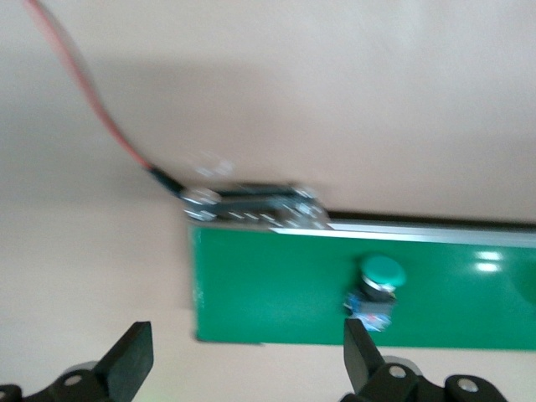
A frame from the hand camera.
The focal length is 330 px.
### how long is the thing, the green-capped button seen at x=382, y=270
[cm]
Tip to tip, the green-capped button seen at x=382, y=270 measures about 4.6 cm.

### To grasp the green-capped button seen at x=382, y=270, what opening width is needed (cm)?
The estimated width of the green-capped button seen at x=382, y=270 is 2.7 cm.

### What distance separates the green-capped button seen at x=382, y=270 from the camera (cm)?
The camera depth at the green-capped button seen at x=382, y=270 is 31.8 cm.

